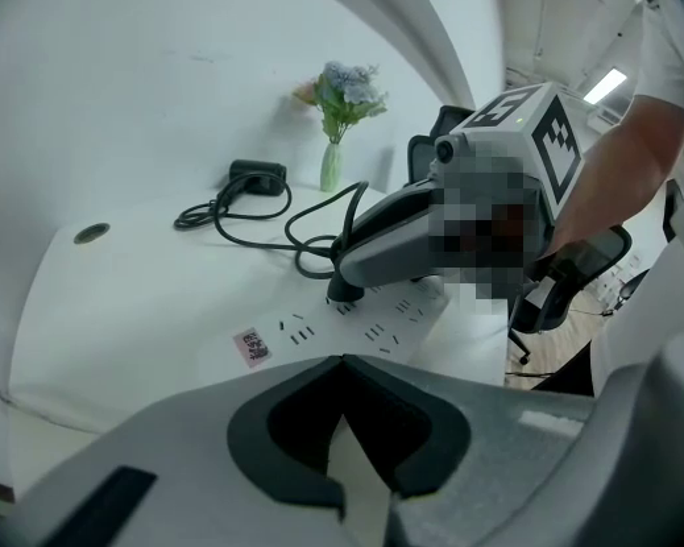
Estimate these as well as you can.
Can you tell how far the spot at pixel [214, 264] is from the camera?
It's roughly 0.217 meters from the lens.
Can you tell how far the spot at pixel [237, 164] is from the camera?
It's roughly 0.365 meters from the lens.
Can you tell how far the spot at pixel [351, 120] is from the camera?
It's roughly 0.405 meters from the lens.
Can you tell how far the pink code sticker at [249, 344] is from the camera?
It's roughly 0.121 meters from the lens.
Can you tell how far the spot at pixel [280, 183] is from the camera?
It's roughly 0.410 meters from the lens.
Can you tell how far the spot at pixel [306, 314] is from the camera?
It's roughly 0.150 meters from the lens.
